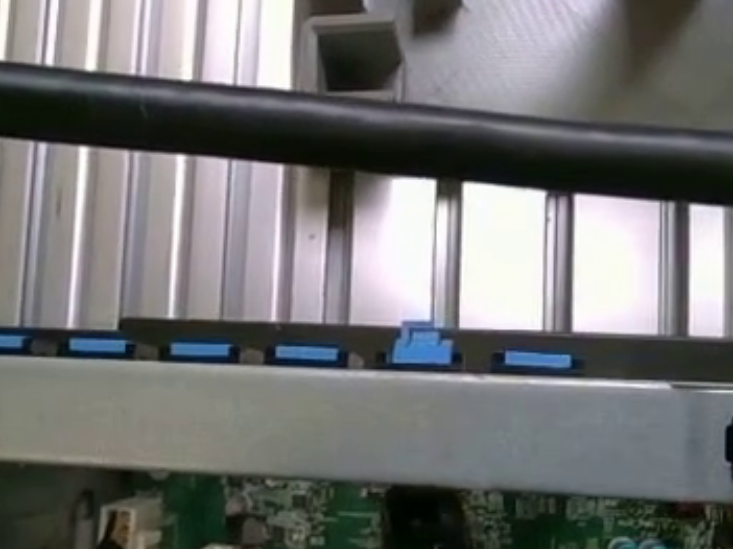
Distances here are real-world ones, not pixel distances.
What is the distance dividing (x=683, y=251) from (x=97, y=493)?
0.218 meters

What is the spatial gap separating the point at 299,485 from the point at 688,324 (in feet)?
0.472

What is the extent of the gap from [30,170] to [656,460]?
275mm

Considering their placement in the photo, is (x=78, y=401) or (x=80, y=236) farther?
(x=80, y=236)

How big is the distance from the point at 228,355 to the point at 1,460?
1.61 inches

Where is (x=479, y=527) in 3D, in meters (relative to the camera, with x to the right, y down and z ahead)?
(0.037, 0.082, 0.264)

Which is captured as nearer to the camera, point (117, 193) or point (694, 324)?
point (694, 324)

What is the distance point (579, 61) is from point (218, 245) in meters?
0.146

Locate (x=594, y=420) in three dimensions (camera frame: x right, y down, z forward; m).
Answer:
(0.033, 0.021, 0.118)

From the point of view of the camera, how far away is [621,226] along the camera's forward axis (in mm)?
290

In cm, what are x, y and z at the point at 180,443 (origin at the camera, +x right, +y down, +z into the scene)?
(-2.8, 2.6, 12.4)

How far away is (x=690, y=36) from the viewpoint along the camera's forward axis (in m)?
0.290

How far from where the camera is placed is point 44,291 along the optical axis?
31.2 cm

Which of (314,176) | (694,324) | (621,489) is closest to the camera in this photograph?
(621,489)

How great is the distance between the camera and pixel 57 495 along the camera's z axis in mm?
250

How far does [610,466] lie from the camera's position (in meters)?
0.117

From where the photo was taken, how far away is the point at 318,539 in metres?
0.270

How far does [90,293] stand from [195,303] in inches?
1.64

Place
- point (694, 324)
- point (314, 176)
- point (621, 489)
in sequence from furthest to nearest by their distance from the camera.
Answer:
point (314, 176) → point (694, 324) → point (621, 489)

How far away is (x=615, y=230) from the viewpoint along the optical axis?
290 millimetres

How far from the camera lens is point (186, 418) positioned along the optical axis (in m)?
0.125

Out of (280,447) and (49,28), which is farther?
(49,28)

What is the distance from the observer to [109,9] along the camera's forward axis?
1.059ft
